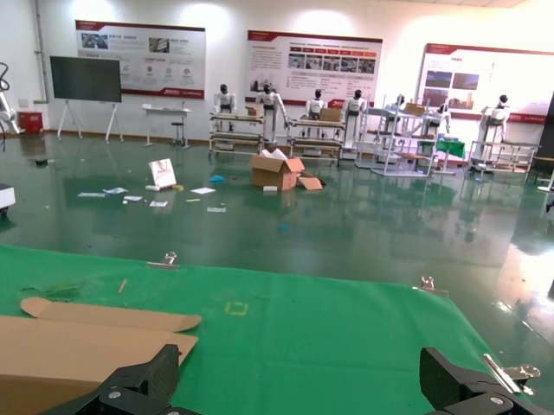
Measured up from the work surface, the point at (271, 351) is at 0 in.
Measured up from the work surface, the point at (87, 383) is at 2 in.
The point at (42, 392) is 2 in above the work surface.
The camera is 15 in above the work surface.
